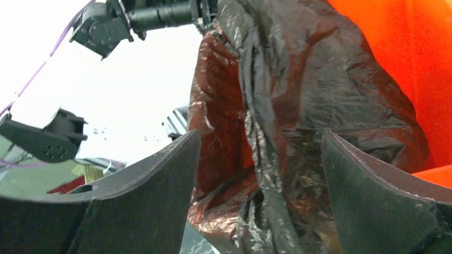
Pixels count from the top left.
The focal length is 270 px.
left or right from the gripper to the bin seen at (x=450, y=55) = right
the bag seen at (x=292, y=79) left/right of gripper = right
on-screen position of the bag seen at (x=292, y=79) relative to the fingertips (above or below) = above
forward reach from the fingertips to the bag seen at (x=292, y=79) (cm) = 5.7
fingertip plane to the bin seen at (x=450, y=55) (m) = 0.119
